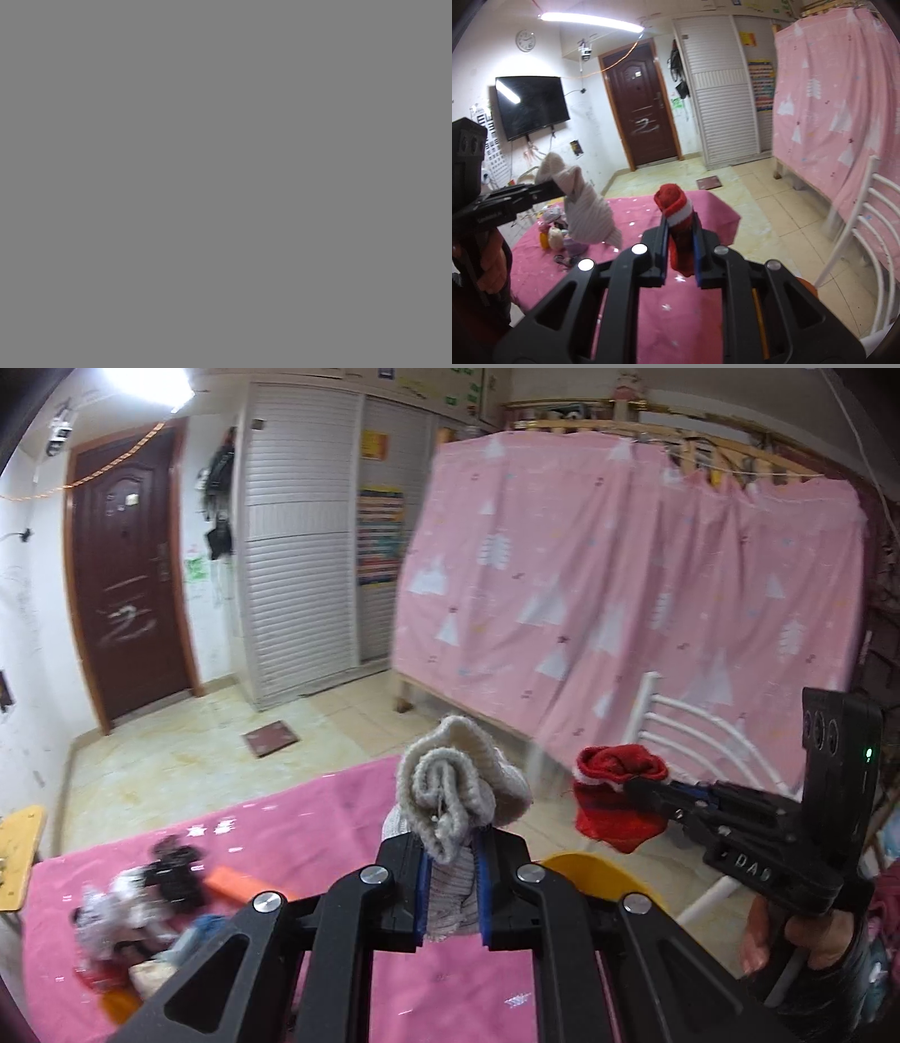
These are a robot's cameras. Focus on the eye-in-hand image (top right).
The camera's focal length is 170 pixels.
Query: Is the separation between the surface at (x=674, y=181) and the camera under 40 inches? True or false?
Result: false
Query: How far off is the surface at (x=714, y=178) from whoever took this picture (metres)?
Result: about 2.015 metres
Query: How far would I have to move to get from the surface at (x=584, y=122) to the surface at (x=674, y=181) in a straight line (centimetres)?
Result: about 148.7 centimetres
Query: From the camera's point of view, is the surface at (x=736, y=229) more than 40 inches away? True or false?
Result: false
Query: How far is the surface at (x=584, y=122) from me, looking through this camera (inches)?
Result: about 81.0 inches
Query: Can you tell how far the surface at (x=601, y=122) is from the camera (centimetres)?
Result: about 246.7 centimetres
